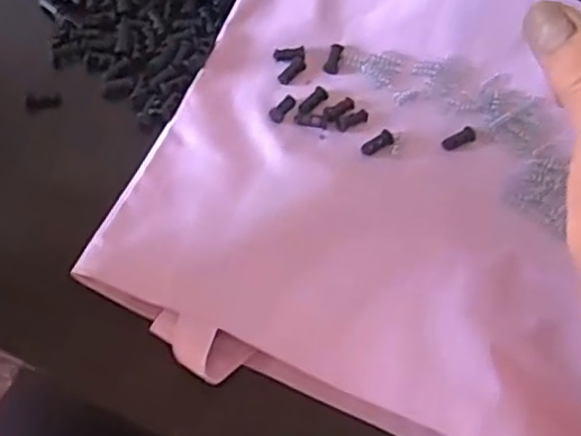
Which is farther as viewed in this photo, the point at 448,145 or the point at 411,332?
the point at 448,145

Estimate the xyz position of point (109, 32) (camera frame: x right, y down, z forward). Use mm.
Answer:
(-96, -98, 360)

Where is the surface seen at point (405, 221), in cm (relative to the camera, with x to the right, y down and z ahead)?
(5.3, 0.2, 32.5)

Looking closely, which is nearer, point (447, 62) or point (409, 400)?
point (409, 400)

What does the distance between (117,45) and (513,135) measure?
209mm

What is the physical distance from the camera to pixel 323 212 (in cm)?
32.2

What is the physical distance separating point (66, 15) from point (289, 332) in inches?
8.24

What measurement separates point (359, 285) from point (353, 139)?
0.275 feet

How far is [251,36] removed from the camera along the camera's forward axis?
1.194 ft

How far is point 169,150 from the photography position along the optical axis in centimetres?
33.8

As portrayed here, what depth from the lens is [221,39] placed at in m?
0.362

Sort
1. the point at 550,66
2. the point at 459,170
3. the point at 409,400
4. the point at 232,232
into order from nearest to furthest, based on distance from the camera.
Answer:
the point at 550,66 < the point at 409,400 < the point at 232,232 < the point at 459,170

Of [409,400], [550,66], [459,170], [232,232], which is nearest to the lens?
[550,66]

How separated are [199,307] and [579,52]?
0.574ft

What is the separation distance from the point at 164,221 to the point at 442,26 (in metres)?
0.181

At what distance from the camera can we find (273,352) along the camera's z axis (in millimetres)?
295

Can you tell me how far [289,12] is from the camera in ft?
1.204

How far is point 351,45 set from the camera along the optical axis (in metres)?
0.372

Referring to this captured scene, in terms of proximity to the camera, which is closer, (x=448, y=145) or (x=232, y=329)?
(x=232, y=329)

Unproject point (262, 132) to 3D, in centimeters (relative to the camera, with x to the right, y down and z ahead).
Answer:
(-1.4, -4.3, 34.7)

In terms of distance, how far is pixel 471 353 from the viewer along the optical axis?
0.950ft

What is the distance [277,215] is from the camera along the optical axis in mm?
321

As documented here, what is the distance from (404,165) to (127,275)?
0.144m
